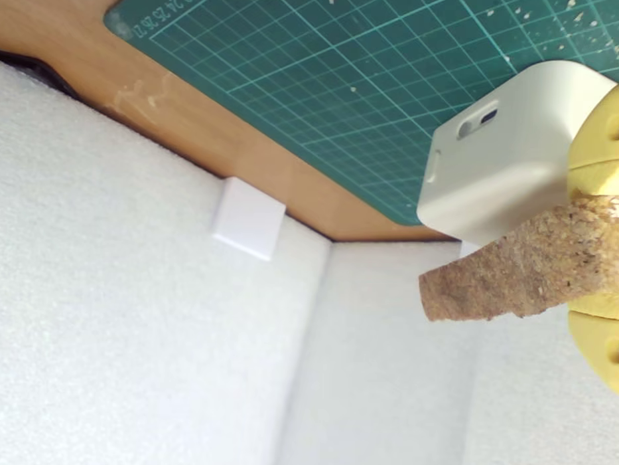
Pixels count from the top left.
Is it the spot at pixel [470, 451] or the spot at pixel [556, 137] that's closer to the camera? The spot at pixel [556, 137].
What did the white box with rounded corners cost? Can't tell from the photo.
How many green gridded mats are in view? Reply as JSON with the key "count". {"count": 1}
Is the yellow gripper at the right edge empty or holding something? It is holding a rough, brown, speckled piece.
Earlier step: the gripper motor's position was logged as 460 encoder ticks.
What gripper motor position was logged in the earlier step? The logged gripper motor position was 460 encoder ticks.
